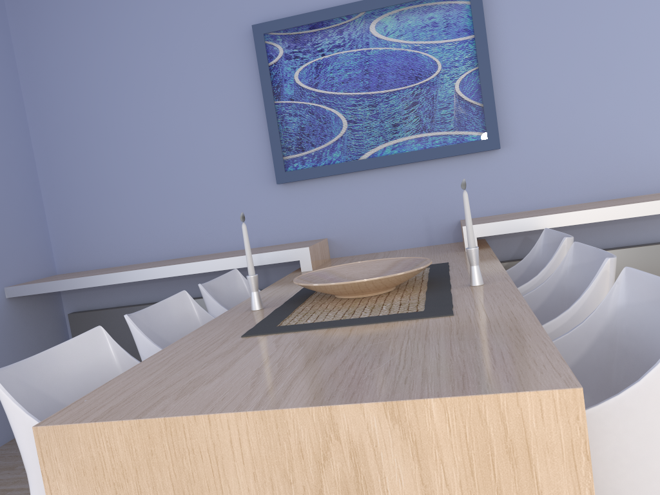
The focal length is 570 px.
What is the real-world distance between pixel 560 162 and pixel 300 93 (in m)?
1.46

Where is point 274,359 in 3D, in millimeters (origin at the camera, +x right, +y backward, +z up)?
(-128, -1323, -260)

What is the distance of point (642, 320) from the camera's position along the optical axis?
1356mm

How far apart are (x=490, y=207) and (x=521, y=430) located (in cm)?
236

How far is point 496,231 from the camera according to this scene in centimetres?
271

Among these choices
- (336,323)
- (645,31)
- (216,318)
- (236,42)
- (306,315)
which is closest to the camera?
(336,323)

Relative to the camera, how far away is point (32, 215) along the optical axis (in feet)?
11.8

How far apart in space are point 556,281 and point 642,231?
51.7 inches

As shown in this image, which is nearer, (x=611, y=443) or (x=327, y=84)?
(x=611, y=443)

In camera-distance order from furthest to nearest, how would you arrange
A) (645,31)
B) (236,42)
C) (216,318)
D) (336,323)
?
(236,42)
(645,31)
(216,318)
(336,323)

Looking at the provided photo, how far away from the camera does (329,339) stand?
1.44 metres

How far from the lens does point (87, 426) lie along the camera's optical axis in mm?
1081

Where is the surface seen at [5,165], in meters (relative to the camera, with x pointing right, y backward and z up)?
(-1.94, -3.42, 0.49)

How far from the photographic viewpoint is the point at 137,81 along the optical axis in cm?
347

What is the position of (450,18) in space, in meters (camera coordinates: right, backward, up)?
(0.64, -3.01, 1.21)

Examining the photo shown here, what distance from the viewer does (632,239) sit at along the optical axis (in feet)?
9.90

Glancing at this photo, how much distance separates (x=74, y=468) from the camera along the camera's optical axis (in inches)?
43.2

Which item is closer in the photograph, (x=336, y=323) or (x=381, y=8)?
(x=336, y=323)

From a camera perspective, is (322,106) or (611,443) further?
(322,106)

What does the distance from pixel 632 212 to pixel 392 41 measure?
4.88 feet

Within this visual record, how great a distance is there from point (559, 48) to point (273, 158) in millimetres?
1640

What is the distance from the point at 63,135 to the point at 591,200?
316 centimetres

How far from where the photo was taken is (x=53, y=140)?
11.9 feet
